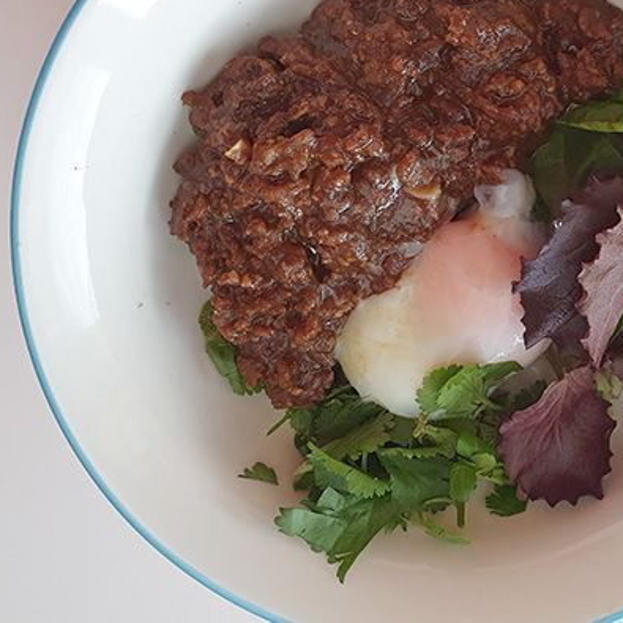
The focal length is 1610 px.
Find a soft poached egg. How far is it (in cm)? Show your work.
Position in the image: (447, 303)
Endpoints: (365, 398), (532, 186)
Size in the image = √((532 - 365)² + (398 - 186)²) = 270 px
Real size ≈ 6.5 cm
Distance = focal length · real size / size in the image = 1610 · 6.5 / 270 = 38.8 cm
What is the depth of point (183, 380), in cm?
40.4
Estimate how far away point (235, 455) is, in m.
0.406
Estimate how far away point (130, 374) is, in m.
0.394
